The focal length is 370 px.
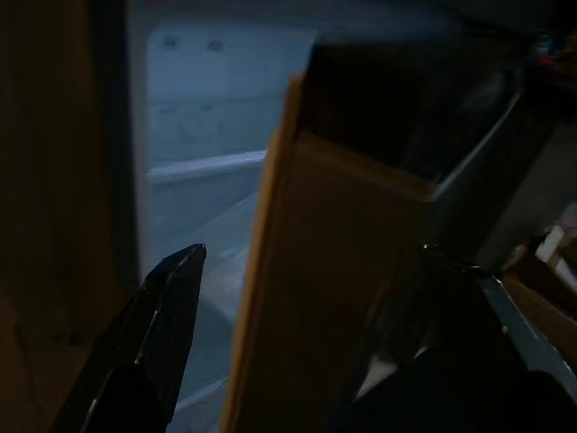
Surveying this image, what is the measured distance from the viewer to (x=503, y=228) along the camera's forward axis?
0.937 metres

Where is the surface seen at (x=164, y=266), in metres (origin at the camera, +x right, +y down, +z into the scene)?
(-0.034, 0.014, 0.097)

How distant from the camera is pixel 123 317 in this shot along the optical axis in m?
0.076

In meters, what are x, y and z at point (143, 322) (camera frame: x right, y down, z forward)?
(-0.029, 0.021, 0.072)

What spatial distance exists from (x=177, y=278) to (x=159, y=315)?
1.9cm

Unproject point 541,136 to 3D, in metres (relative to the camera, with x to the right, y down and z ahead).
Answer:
(0.575, -0.182, 0.846)

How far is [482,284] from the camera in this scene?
3.19 inches

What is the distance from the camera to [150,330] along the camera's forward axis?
0.070 m

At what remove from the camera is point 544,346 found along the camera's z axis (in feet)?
0.213

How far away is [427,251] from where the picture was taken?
100mm

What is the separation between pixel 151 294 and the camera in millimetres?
81

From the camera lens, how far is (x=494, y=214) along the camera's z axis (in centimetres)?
91.3

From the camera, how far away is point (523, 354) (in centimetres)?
6.6
